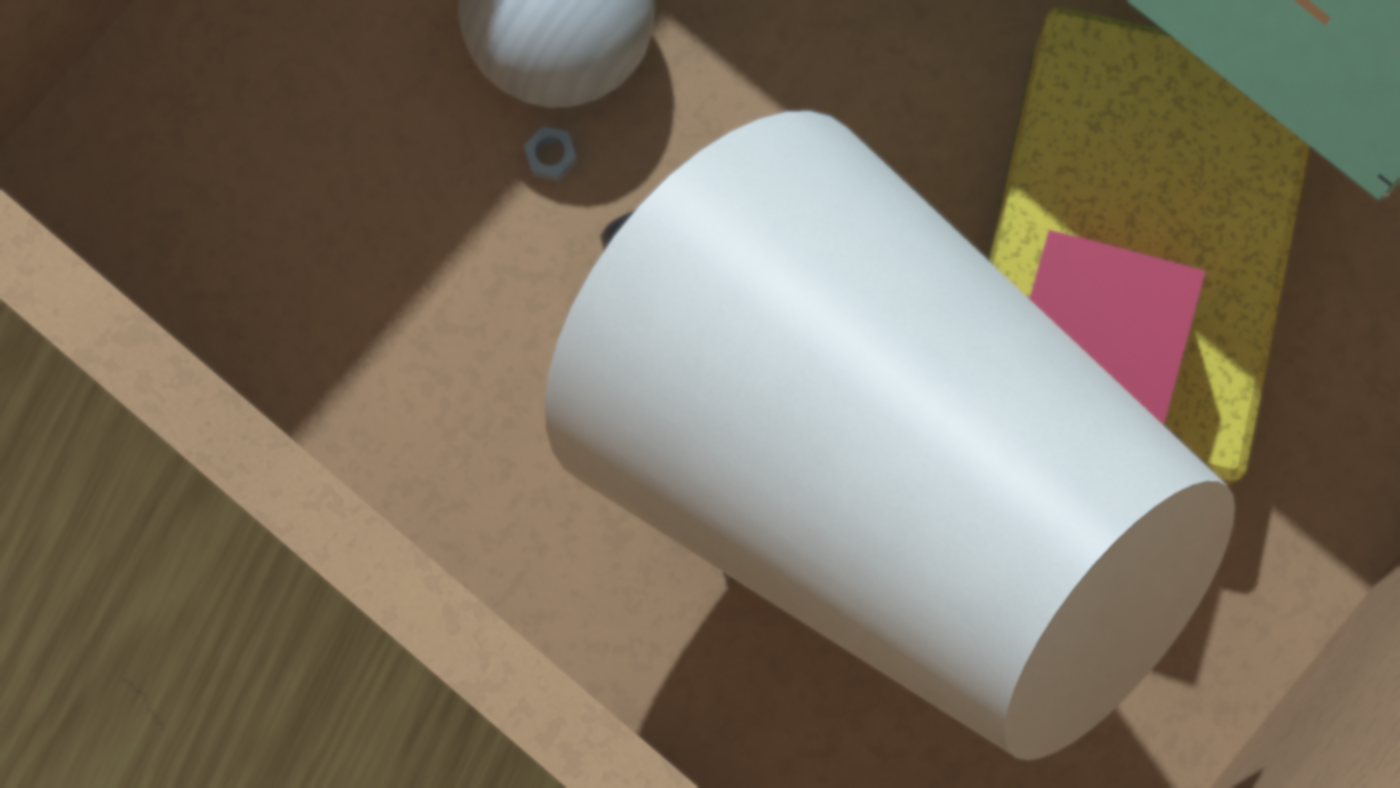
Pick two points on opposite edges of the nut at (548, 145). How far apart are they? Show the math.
True size ≈ 1.2 cm
Edges: (542, 126), (559, 180)
Apparent size = √((559 - 542)² + (180 - 126)²) = 57 px
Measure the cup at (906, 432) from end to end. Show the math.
True size ≈ 11.8 cm
Edges: (614, 238), (1187, 620)
Apparent size = √((1187 - 614)² + (620 - 238)²) = 689 px
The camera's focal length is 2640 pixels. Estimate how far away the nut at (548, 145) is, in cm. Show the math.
Distance = focal length × true size / apparent size = 2640 × 1.2 / 57 = 55.6 cm
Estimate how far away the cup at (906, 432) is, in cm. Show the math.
Distance = focal length × true size / apparent size = 2640 × 11.8 / 689 = 45.2 cm
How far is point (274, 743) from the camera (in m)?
0.54
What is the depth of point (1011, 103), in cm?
55.4
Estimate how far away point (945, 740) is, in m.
0.53
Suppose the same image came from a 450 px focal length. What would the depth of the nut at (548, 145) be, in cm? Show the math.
Distance = focal length × true size / apparent size = 450 × 1.2 / 57 = 9.5 cm
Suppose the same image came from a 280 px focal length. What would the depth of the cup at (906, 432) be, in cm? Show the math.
Distance = focal length × true size / apparent size = 280 × 11.8 / 689 = 4.8 cm
